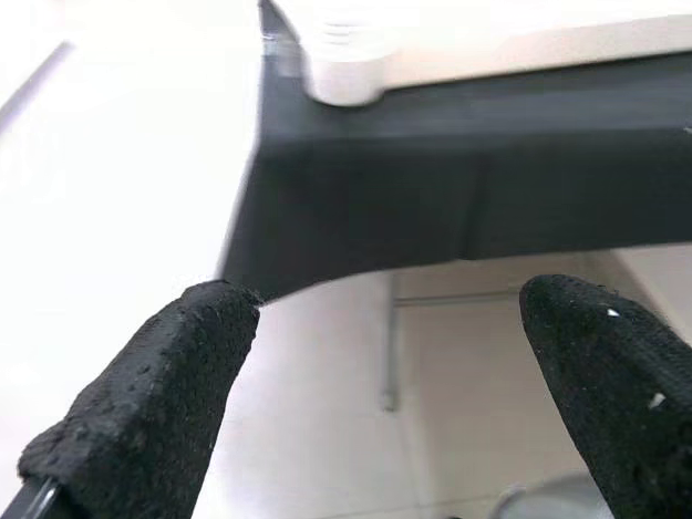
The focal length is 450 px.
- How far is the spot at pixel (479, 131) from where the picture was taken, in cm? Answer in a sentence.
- The spot at pixel (479, 131) is at a depth of 25.7 centimeters.
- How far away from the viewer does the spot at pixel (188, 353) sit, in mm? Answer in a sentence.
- The spot at pixel (188, 353) is at a depth of 70 millimeters.
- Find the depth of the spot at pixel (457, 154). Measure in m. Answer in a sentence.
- The spot at pixel (457, 154) sits 0.255 meters from the camera.
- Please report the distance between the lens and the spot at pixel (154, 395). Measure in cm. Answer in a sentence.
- The spot at pixel (154, 395) lies at roughly 6.1 centimeters from the camera.
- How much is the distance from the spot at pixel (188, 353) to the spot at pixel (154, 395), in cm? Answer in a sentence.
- The straight-line distance between the spot at pixel (188, 353) and the spot at pixel (154, 395) is 0.9 centimeters.
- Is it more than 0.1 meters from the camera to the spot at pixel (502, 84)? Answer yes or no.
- Yes.
